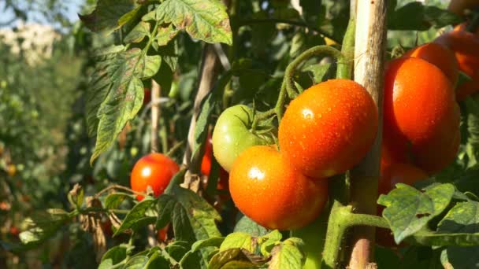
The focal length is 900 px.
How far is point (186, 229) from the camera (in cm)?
73.7
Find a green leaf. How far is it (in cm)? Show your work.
Location: (120, 98)
Endpoints: (91, 163), (137, 49)
Apparent span = √((137 − 91)² + (163 − 49)²) = 123 px
Physical span ≈ 8.9 cm
Distance from the camera = focal length × physical span ÷ apparent span = 900 × 8.9 ÷ 123 = 65.1 cm
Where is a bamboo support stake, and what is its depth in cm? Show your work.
Location: (200, 96)
Endpoints: (187, 187), (211, 46)
Apparent span = √((211 − 187)² + (187 − 46)²) = 143 px
Physical span ≈ 13.6 cm
Distance from the camera = focal length × physical span ÷ apparent span = 900 × 13.6 ÷ 143 = 85.6 cm
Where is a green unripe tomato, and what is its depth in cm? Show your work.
Location: (235, 135)
Endpoints: (221, 166), (246, 106)
Apparent span = √((246 − 221)² + (166 − 106)²) = 65 px
Physical span ≈ 4.9 cm
Distance from the camera = focal length × physical span ÷ apparent span = 900 × 4.9 ÷ 65 = 67.8 cm
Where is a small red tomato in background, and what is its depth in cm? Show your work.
Location: (208, 165)
Endpoints: (208, 134), (224, 189)
Apparent span = √((224 − 208)² + (189 − 134)²) = 57 px
Physical span ≈ 5.5 cm
Distance from the camera = focal length × physical span ÷ apparent span = 900 × 5.5 ÷ 57 = 86.8 cm
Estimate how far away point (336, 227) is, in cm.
59.6
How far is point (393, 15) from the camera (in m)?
0.781
